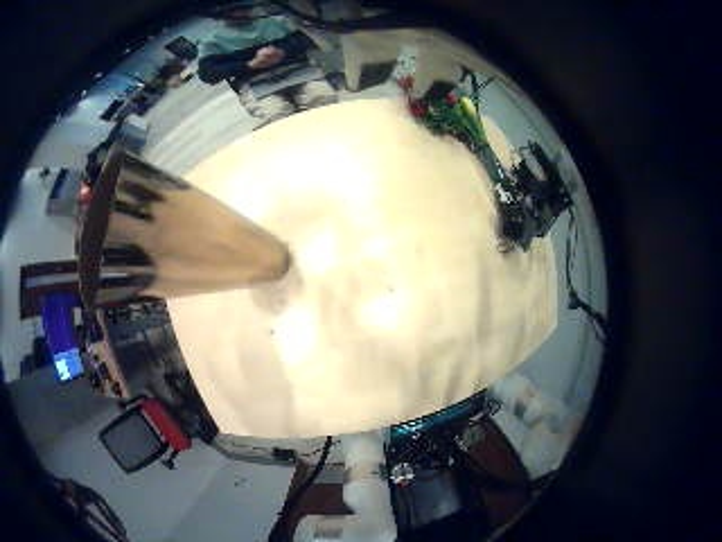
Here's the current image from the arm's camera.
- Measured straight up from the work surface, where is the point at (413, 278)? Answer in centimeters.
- 0.0 centimeters.
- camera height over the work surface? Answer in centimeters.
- 30.8 centimeters.
